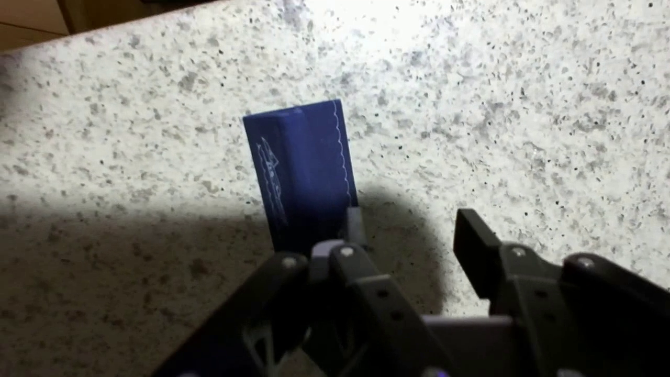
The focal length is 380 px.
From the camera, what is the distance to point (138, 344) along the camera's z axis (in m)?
0.290

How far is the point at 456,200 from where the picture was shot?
0.275m

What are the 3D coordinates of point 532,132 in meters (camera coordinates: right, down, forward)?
(0.135, -0.039, 0.266)

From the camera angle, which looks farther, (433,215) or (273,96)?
(433,215)

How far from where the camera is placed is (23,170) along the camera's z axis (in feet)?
0.837

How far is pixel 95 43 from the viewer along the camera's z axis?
237 millimetres

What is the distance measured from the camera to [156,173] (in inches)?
10.20

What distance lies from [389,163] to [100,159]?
0.633 ft

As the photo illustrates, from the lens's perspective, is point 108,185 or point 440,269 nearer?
point 108,185

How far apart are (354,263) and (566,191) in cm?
22.7

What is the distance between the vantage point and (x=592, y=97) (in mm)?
262

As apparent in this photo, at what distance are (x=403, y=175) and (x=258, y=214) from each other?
106 millimetres

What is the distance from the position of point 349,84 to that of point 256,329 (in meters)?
0.191

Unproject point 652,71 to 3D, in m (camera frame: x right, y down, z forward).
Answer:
(0.213, -0.079, 0.260)

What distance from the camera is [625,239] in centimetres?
29.1

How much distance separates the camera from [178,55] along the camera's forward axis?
0.240m

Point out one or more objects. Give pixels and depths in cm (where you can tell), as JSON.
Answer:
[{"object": "speckled countertop", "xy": [157, 131], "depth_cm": 25.2}, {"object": "blue glasses case", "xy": [306, 167]}]

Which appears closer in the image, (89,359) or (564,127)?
(564,127)
